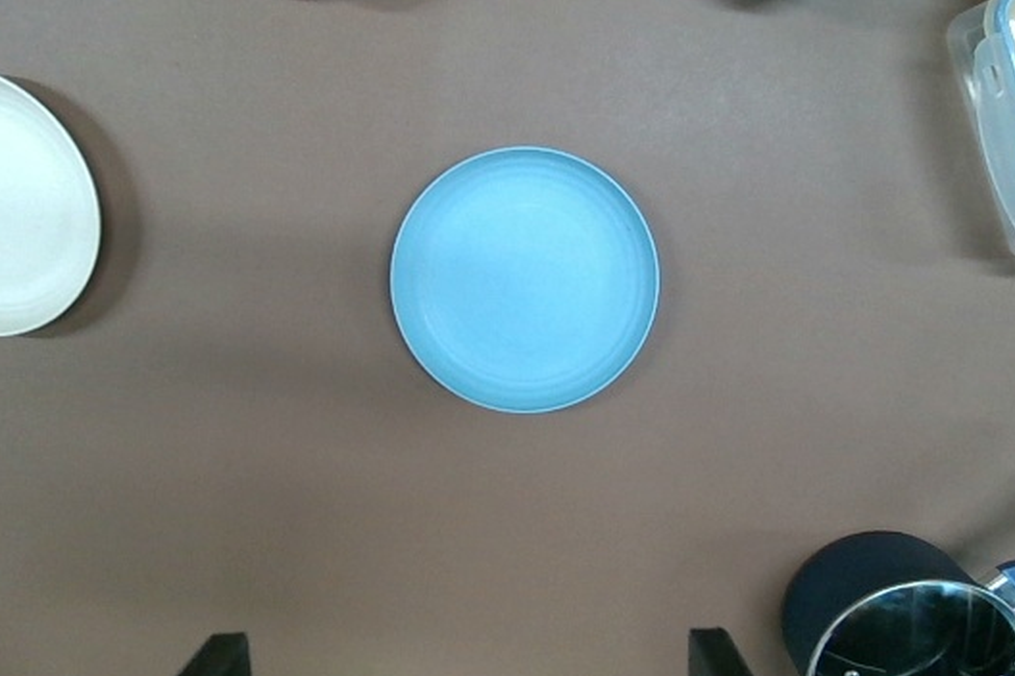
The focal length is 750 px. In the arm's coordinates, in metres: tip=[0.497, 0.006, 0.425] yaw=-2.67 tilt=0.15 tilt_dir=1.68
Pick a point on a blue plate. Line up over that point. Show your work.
Blue plate: pixel (523, 281)
Spot straight below the gripper: (531, 305)
Error right in the image ≈ -0.006 m
Error up in the image ≈ 0.019 m
Image right, in the arm's axes = (cos(yaw), sin(yaw)) = (cos(-2.67), sin(-2.67)) = (-0.891, -0.454)
Image up, in the arm's axes = (-sin(yaw), cos(yaw)) = (0.454, -0.891)
Move = error right × image right + error up × image up = -0.006 × (-0.891, -0.454) + 0.019 × (0.454, -0.891) = (0.014, -0.014) m
New position = tip + move = (0.497, 0.006) + (0.014, -0.014) = (0.511, -0.008) m
Distance to move = √(0.014² + (-0.014)²) = 0.01980 m
Lined up to begin with (within 0.02 m)? 0.01980 < 0.02, so yes
